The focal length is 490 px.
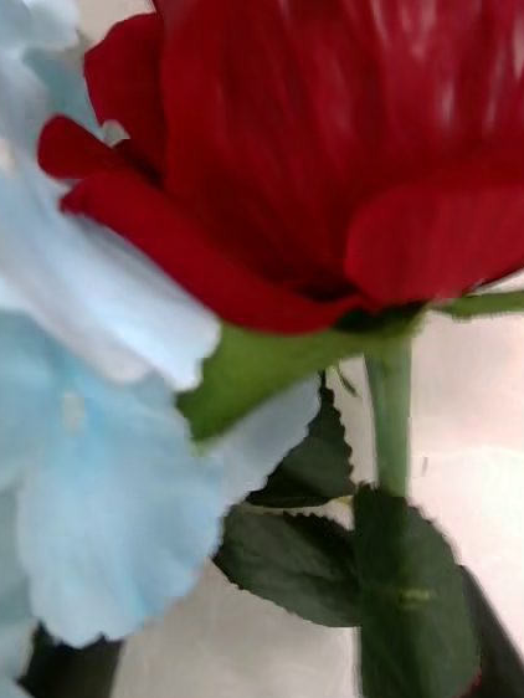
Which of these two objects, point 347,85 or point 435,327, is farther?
point 435,327

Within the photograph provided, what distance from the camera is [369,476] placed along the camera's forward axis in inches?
4.35

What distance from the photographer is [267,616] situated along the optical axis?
0.112 metres

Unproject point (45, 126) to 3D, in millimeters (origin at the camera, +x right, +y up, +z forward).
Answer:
(-25, 26, 56)

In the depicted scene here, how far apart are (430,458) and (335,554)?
31mm

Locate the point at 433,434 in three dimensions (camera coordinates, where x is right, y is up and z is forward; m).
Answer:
(0.039, -0.019, 0.112)

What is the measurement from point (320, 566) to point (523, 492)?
0.180 ft

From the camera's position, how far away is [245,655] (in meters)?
0.112

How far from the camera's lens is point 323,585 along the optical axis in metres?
0.102

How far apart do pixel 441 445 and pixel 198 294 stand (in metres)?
0.083

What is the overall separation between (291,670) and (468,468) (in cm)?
6.3

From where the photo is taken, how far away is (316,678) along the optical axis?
116 millimetres

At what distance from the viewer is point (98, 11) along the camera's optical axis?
0.088m

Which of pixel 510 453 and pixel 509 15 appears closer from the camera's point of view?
pixel 509 15

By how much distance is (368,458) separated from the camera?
11.0cm

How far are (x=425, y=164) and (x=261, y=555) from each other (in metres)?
0.085

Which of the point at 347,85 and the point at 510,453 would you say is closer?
the point at 347,85

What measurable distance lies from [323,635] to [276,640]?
0.44 inches

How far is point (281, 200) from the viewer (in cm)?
4.9

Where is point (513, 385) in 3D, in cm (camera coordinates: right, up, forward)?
(5.9, -0.8, 11.4)

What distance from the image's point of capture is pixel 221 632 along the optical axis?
0.110m
